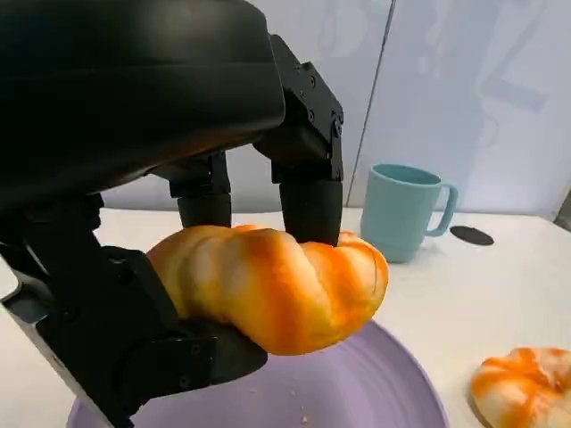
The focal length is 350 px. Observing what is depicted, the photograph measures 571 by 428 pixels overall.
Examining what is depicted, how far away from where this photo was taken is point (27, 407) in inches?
7.85

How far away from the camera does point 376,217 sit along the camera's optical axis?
0.377 metres

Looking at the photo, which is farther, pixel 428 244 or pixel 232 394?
pixel 428 244

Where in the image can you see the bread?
(272, 285)

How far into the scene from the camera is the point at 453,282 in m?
0.370

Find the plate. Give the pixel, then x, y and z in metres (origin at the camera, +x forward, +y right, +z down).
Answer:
[357, 392], at (0.228, 0.044, 0.116)

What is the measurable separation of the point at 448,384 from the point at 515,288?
18.5 cm

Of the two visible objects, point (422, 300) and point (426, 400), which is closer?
point (426, 400)

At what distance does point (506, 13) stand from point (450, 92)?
10.1 cm

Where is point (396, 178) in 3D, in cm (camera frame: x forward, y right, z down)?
(39.7, 12.0, -4.2)

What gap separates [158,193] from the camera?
18.02 inches

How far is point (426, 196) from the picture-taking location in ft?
1.146

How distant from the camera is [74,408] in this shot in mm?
170

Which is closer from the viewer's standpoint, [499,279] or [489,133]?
[499,279]

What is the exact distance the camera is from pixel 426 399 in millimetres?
207

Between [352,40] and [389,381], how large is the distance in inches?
14.16

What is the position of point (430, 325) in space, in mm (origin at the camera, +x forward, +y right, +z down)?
(304, 122, 96)

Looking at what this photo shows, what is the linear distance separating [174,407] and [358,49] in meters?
0.401

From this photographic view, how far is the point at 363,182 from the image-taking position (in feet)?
1.659
